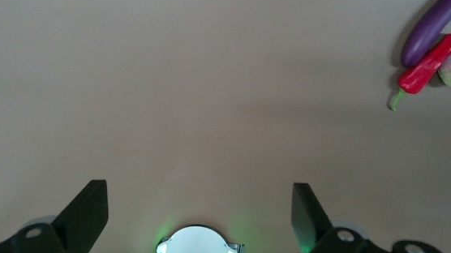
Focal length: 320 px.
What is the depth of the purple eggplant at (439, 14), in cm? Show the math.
Real size ≈ 3.9 cm
Endpoints: (431, 7), (448, 22)
Size in pixels = √((448 − 431)² + (22 − 7)²) = 23 px
Depth = focal length × real size / size in pixels = 320 × 3.9 / 23 = 54.3 cm
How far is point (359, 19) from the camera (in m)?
0.594
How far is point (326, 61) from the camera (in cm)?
61.5
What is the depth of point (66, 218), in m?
0.116
